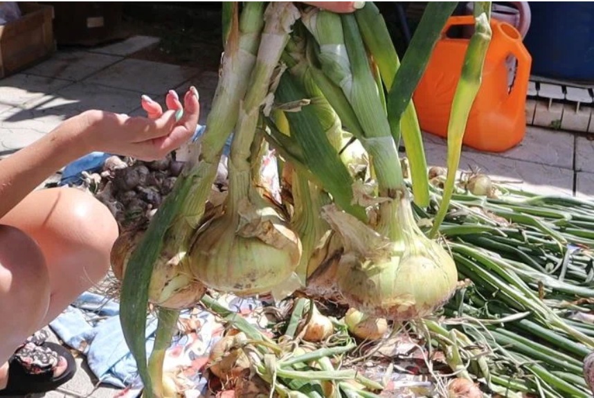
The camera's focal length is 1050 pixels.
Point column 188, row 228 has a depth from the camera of 3.7ft.
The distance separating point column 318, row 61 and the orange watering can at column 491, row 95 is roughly 4.9ft.
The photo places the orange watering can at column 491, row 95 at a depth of 8.4ft.
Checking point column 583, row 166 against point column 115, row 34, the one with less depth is point column 583, row 166.
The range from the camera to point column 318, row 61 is 3.7ft.
